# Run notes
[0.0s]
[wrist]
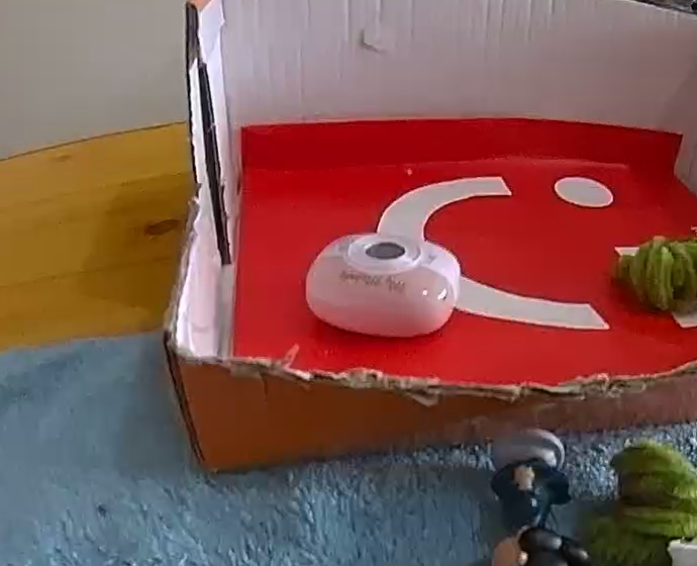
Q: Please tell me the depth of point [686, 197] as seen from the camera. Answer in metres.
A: 0.324 m
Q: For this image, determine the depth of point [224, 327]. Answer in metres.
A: 0.217 m
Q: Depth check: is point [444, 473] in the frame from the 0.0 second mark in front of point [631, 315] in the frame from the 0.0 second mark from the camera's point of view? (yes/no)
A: yes
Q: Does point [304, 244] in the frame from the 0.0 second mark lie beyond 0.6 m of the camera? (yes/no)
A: no
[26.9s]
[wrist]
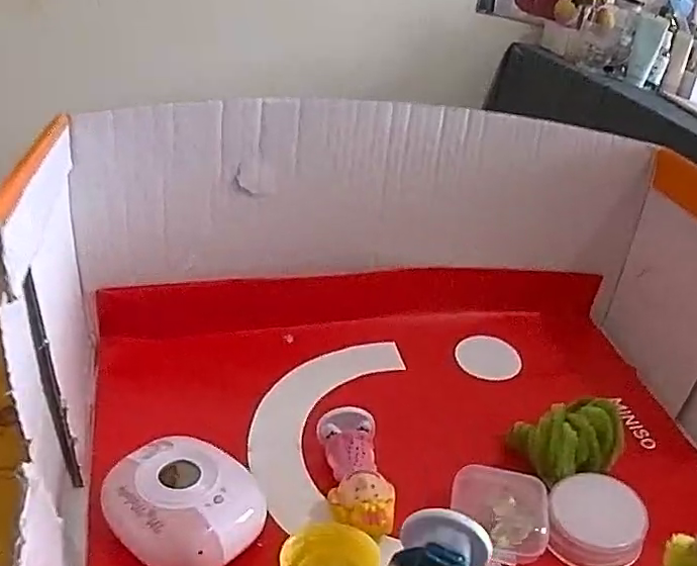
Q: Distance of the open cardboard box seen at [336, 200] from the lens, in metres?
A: 0.274 m
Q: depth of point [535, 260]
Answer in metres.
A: 0.310 m
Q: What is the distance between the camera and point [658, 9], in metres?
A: 1.247 m
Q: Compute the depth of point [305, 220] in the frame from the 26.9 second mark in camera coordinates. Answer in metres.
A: 0.274 m
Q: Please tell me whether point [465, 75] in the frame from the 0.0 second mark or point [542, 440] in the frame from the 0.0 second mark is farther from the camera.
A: point [465, 75] in the frame from the 0.0 second mark
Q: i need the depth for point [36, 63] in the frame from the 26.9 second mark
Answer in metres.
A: 1.033 m
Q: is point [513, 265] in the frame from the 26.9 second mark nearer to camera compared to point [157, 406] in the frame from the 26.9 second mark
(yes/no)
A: no
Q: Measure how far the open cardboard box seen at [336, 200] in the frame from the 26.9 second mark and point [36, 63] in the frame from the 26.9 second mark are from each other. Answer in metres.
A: 1.042 m
